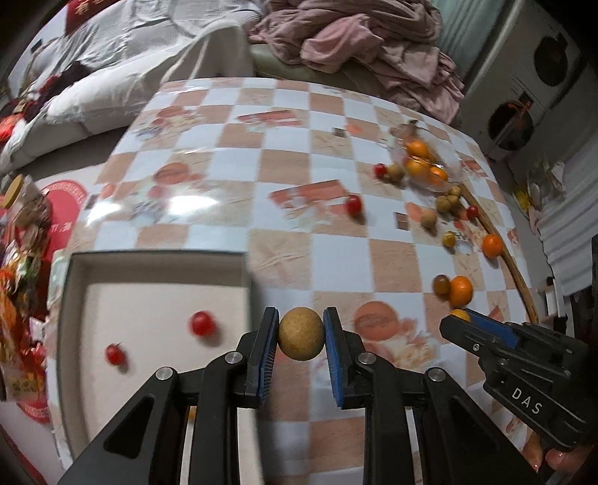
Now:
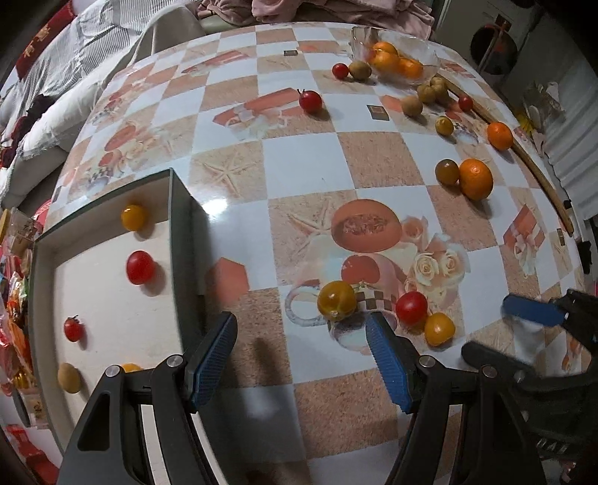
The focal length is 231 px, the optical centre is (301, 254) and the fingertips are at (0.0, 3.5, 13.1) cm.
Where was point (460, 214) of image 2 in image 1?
[442, 317]
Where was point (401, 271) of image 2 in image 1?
[392, 355]
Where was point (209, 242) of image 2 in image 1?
[263, 316]
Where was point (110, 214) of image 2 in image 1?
[170, 263]
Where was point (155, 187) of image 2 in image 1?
[225, 261]
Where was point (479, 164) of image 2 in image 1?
[466, 281]
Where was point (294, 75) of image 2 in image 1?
[341, 164]
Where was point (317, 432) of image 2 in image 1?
[319, 455]
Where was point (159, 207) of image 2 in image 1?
[220, 273]
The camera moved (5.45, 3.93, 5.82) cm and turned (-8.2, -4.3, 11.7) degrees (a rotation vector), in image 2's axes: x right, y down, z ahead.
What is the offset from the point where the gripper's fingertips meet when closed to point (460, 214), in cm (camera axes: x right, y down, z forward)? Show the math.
In image 1: (442, 317)
Lens distortion: too large to triangulate
Estimated depth ≈ 16.4 cm
Right of the camera ≈ 13.8 cm
Down from the camera ≈ -3.5 cm
From the fingertips = (right, down, depth) − fingertips = (13.8, -3.5, 16.4) − (0.0, 3.5, 13.1) = (13.8, -7.0, 3.3) cm
Between the fingers? no
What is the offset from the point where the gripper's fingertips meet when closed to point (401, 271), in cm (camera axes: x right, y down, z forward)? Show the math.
In image 1: (392, 355)
Lens distortion: too large to triangulate
Estimated depth ≈ 15.0 cm
Right of the camera ≈ 6.9 cm
Down from the camera ≈ 1.2 cm
From the fingertips = (right, down, depth) − fingertips = (6.9, 1.2, 15.0) − (0.0, 3.5, 13.1) = (6.9, -2.3, 1.9) cm
Between the fingers? no
